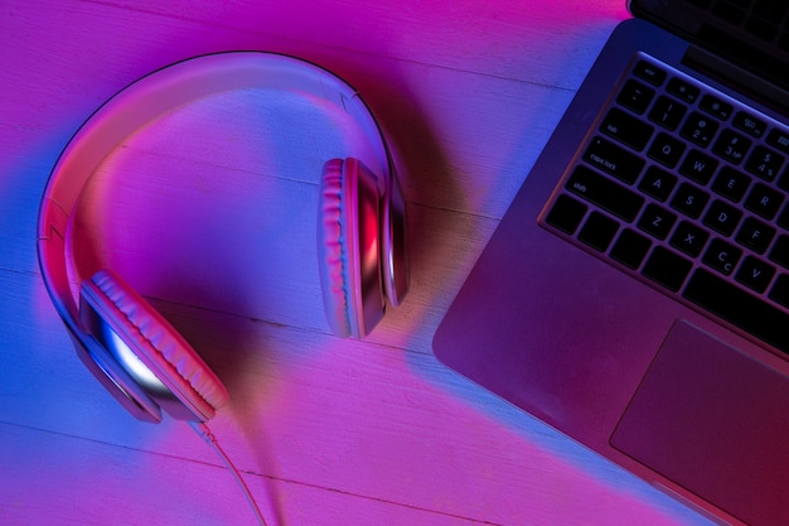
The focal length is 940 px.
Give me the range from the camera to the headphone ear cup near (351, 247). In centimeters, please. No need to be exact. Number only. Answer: 44
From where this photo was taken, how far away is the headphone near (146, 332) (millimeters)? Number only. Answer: 452
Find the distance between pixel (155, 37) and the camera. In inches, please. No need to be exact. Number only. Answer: 21
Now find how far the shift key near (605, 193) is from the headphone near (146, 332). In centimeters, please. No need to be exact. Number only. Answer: 25
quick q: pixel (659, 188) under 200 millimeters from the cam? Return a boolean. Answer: False
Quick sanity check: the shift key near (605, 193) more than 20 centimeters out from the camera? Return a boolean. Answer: True
